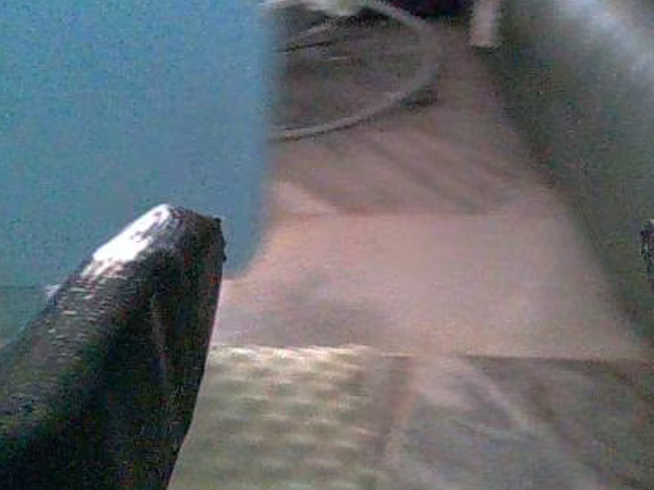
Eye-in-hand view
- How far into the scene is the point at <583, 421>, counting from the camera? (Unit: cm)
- Close to 81.9 centimetres.
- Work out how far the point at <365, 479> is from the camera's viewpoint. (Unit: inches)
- 14.4 inches, roughly.
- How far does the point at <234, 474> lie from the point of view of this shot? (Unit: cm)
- Depth: 36.4 centimetres.
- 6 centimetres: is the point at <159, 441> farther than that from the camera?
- Yes
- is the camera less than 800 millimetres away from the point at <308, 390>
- Yes
